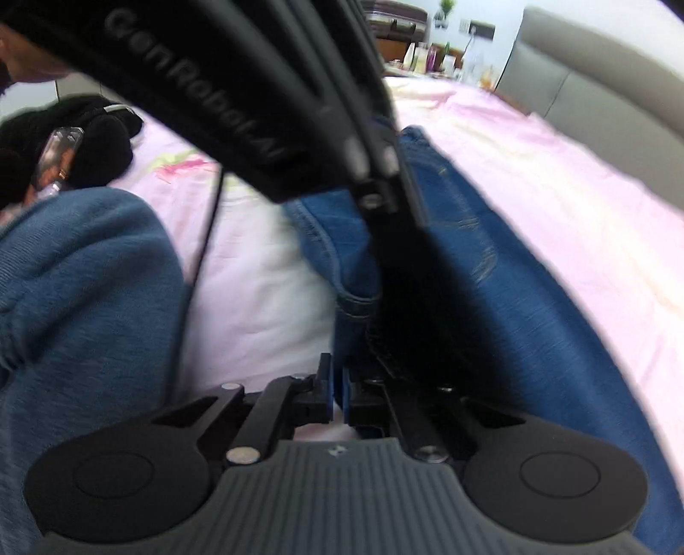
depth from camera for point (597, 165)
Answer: 50.5 centimetres.
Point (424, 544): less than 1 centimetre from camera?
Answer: No.
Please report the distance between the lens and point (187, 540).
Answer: 3.3 centimetres.
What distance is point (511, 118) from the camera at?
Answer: 62.4 centimetres.
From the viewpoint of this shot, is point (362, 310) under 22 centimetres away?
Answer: Yes.
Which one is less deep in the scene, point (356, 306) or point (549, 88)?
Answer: Point (356, 306).
